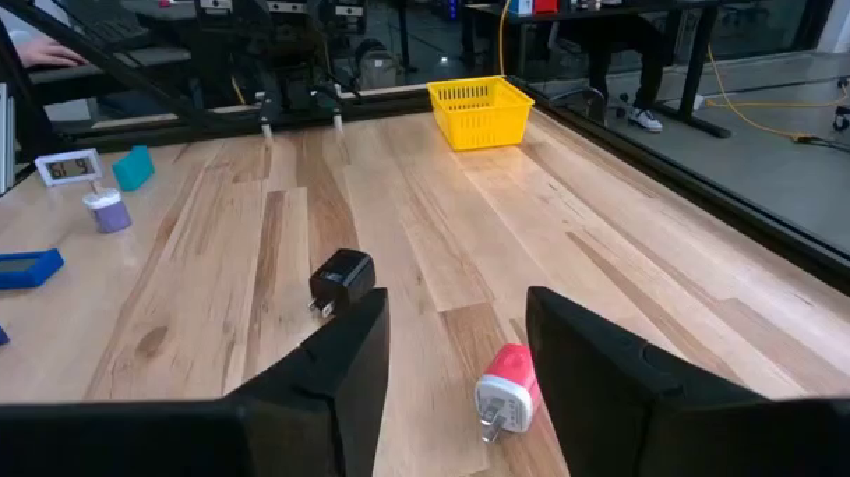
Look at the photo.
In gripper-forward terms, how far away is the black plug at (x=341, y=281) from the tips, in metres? Roughly 0.181 metres.
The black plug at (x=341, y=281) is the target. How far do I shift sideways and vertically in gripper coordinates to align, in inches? Move the gripper 2.6 inches to the left and 3.4 inches down.
